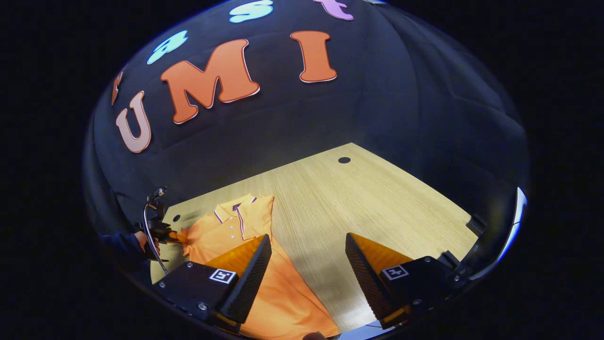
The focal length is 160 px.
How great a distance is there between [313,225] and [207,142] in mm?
514

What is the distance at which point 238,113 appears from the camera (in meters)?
0.478

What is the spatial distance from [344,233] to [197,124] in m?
0.625

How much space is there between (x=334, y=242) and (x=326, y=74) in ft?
2.109

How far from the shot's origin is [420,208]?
321 mm

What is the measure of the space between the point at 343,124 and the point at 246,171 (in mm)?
511

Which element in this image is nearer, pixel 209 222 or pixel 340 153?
pixel 209 222

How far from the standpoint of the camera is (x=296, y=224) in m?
0.390

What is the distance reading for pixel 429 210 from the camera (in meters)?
0.302

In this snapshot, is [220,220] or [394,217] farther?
[220,220]

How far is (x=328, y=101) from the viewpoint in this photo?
56.1cm

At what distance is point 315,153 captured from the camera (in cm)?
72.2

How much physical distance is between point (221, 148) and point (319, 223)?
1.581ft

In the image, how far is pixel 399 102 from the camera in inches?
22.86

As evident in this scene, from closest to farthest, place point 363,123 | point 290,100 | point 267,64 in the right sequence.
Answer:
point 267,64, point 290,100, point 363,123

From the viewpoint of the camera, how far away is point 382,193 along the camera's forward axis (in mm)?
417

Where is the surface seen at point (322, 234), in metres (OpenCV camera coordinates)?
(0.050, 0.170, 0.346)

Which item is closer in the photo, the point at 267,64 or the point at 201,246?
the point at 201,246

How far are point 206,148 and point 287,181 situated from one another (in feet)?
1.195

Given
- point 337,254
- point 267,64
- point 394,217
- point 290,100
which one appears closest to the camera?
point 337,254

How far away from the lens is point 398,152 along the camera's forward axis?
2.475 ft

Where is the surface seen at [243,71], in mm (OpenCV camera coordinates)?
(-201, -395, 375)

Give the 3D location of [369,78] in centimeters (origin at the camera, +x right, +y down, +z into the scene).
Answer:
(30.0, -48.8, 50.9)
